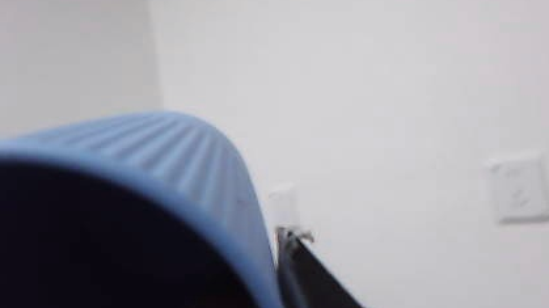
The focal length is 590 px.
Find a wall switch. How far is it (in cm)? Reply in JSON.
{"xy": [518, 177], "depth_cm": 88.7}
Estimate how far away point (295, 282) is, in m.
0.10
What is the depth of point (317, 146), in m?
1.14
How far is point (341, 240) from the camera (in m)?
1.14
